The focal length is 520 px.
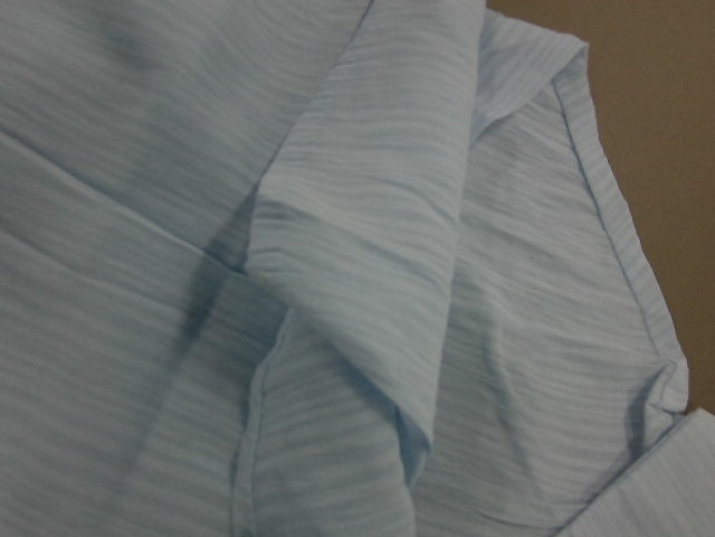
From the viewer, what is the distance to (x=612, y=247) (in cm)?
21.4

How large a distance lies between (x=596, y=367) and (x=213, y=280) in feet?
0.468

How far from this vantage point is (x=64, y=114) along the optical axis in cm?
16.8

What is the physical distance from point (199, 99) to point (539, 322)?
146mm

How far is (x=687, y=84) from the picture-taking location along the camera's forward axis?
0.840 ft

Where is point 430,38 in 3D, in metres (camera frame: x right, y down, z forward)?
(0.027, -0.087, 0.197)

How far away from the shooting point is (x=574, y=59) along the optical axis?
0.230 metres

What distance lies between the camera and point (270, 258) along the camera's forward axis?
15.0 centimetres

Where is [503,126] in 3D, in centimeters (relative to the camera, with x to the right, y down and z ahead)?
(6.1, -5.9, 21.8)

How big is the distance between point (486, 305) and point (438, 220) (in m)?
0.043

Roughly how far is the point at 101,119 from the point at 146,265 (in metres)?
0.051

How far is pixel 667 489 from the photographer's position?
0.182m

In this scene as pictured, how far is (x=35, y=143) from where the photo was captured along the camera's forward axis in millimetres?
165

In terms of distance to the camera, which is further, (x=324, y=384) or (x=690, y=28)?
(x=690, y=28)

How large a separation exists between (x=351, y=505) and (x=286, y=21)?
0.177 m

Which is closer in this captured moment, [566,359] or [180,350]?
[180,350]

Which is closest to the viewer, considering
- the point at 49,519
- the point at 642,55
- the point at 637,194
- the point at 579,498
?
the point at 49,519

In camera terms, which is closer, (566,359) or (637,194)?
(566,359)

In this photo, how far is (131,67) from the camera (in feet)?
0.567

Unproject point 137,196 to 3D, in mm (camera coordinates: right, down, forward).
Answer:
(-72, -23, 169)

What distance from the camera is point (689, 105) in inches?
9.91

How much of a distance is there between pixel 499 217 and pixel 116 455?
15.5 cm

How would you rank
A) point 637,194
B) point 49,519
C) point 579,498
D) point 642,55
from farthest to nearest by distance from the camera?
point 642,55 > point 637,194 > point 579,498 > point 49,519
